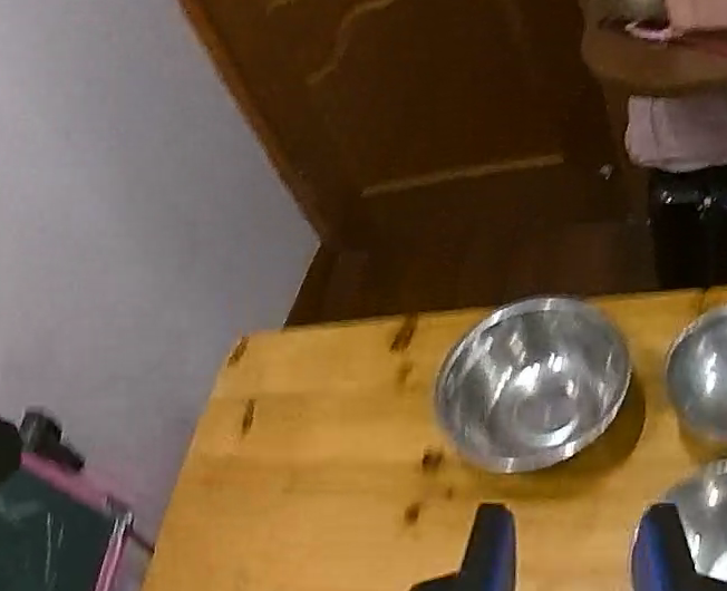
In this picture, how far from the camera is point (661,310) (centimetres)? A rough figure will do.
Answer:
53
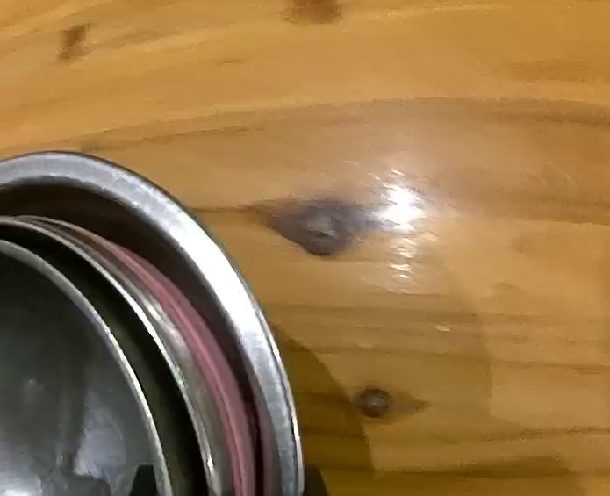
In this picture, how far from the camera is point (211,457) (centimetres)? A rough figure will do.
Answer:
9
